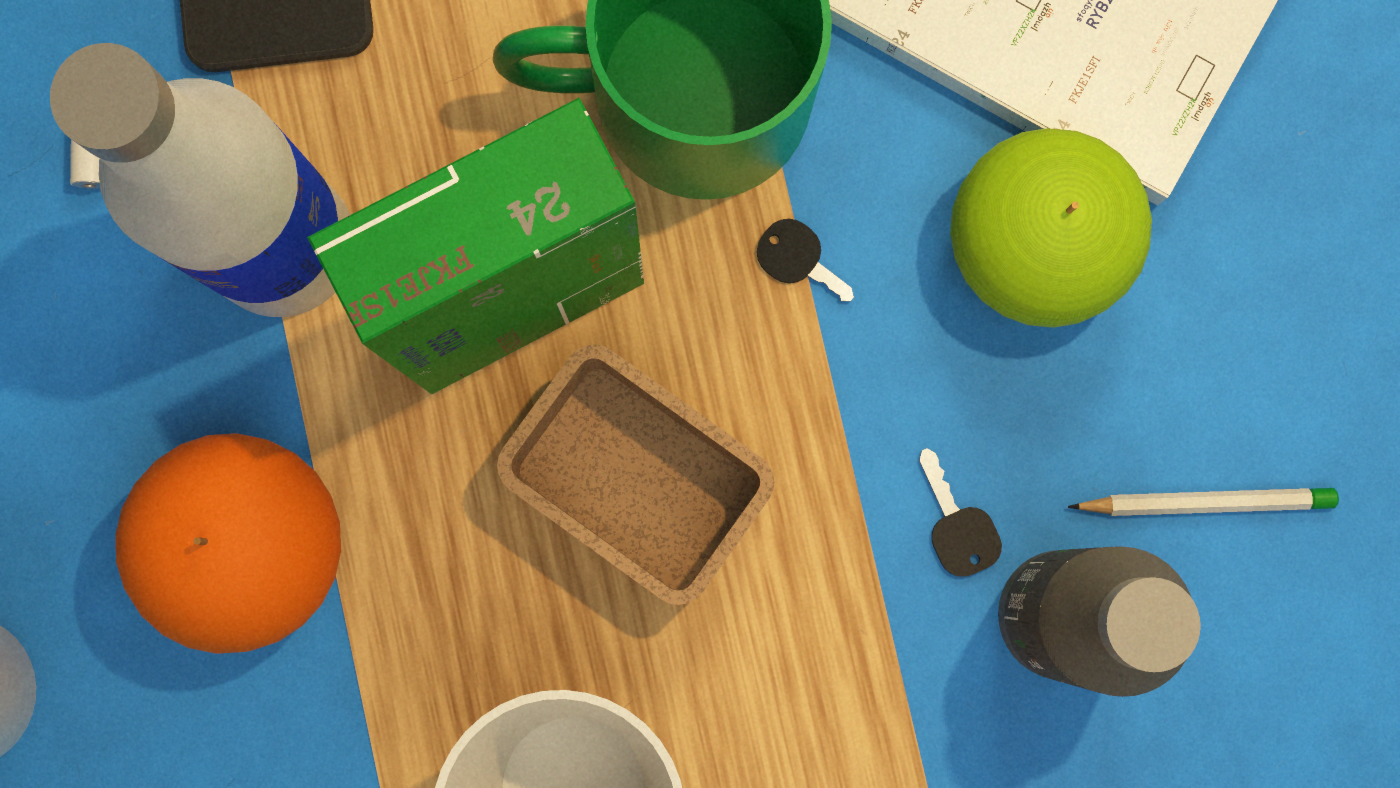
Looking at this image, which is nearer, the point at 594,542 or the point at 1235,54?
the point at 594,542

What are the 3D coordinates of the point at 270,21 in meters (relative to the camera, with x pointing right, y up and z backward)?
(-0.171, 0.148, -0.748)

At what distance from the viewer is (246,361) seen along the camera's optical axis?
2.442 ft

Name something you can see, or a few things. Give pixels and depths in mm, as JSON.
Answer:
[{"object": "bottle", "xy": [200, 178], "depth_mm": 573}]

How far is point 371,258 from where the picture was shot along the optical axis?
579 mm

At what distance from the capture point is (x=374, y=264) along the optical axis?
579 millimetres

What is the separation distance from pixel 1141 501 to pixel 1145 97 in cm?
15.9

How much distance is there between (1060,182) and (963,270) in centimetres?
5.3

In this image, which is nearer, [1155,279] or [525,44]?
[525,44]

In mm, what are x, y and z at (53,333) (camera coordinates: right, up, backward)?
(-256, 24, -744)

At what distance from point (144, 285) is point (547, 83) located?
18.1 centimetres

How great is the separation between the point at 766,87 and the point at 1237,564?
0.27 m

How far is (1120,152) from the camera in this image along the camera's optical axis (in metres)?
0.74

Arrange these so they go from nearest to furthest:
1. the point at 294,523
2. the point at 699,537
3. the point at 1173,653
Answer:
1. the point at 1173,653
2. the point at 294,523
3. the point at 699,537

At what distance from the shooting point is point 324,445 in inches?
29.15

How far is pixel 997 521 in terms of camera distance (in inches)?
29.21

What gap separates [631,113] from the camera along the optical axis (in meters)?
0.66

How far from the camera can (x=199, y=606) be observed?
2.181 ft
